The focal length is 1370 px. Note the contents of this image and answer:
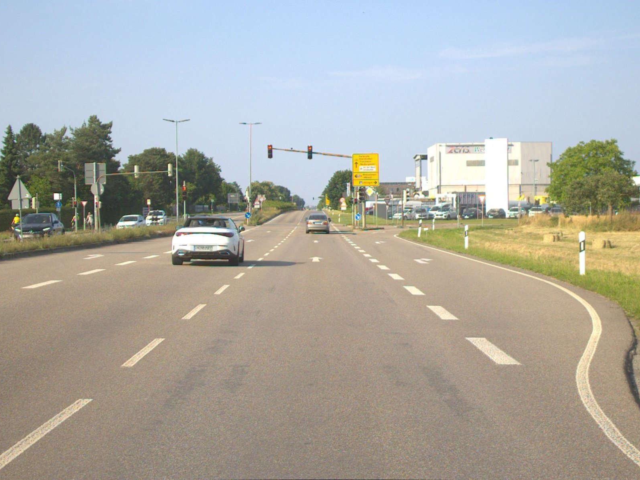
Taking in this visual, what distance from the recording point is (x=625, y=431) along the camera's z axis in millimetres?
9676

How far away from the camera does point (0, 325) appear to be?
17.7m

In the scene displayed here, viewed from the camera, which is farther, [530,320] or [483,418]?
[530,320]

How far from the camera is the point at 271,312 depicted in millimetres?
20464

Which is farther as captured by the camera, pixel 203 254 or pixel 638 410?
pixel 203 254

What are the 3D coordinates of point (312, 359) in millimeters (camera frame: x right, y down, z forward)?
(-75, 1215, 14042)

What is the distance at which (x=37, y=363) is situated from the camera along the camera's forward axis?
1334 cm

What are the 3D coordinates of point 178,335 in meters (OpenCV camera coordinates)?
(-1.72, 1.14, 16.63)

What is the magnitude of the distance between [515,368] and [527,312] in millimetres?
7995

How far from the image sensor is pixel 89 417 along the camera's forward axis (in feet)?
32.9

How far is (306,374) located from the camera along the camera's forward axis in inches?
502

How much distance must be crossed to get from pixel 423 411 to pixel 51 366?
170 inches

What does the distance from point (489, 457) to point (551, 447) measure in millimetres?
511

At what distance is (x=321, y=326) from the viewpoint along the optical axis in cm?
1817

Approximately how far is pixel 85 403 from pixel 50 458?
7.37ft

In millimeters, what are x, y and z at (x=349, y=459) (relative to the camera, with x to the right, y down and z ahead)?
(182, 1328, 8362)

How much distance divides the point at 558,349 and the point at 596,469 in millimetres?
7339

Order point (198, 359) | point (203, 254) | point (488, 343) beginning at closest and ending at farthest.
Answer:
1. point (198, 359)
2. point (488, 343)
3. point (203, 254)

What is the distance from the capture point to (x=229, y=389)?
11733 mm

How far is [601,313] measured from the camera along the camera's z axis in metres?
21.4

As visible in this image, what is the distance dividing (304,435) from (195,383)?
2924mm

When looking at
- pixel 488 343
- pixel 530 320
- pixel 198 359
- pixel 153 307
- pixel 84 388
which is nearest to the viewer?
pixel 84 388

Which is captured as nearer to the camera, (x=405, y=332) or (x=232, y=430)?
(x=232, y=430)
